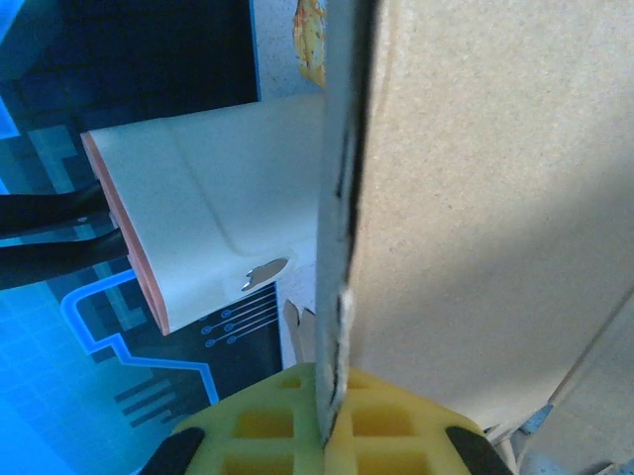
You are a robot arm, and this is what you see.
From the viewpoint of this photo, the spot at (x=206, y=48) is 42.7 cm away.
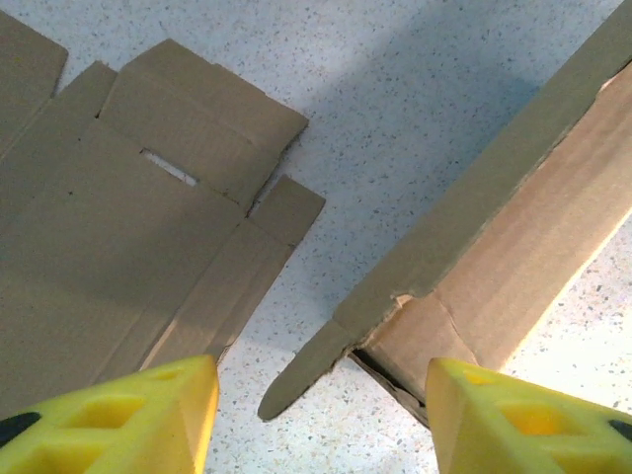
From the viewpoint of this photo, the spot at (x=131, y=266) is 31.1 cm away.
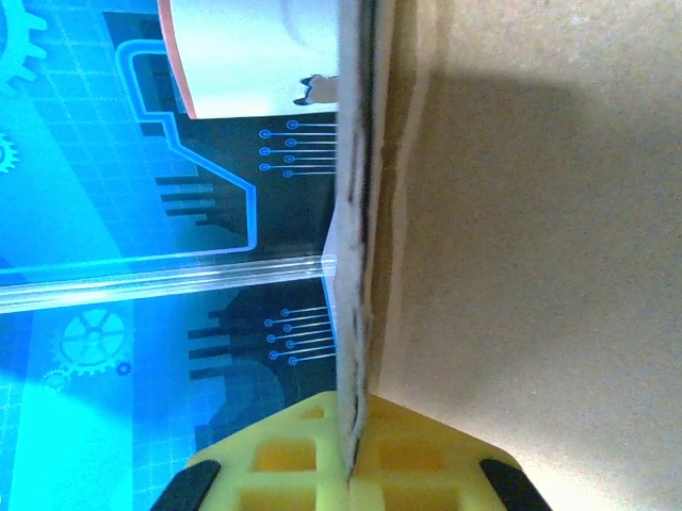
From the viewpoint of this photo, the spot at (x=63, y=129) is 53.6 cm away.
